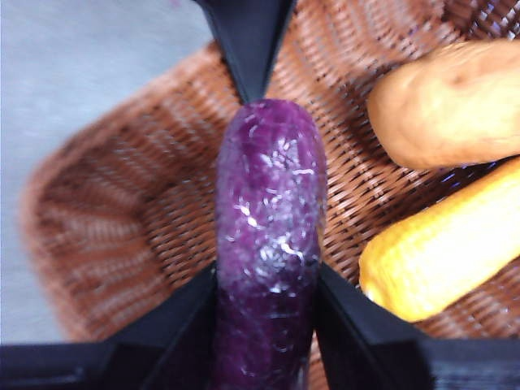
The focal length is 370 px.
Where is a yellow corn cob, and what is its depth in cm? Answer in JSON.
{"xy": [443, 244], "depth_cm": 19.4}
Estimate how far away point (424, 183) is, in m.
0.220
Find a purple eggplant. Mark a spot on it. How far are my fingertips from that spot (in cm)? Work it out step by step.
Where the fingertips would meet: at (265, 270), depth ≈ 13.3 cm
Purple eggplant: at (268, 244), depth ≈ 9.3 cm
Ahead = object depth − fingertip depth = 9.3 − 13.3 = -4.0 cm
Right of the fingertips ≈ 0.1 cm
Down from the fingertips ≈ -1.4 cm
Distance = √(ahead² + right² + down²) = √((-4.0)² + 0.1² + (-1.4)²) = 4.2 cm
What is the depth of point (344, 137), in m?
0.230
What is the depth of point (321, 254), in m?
0.104
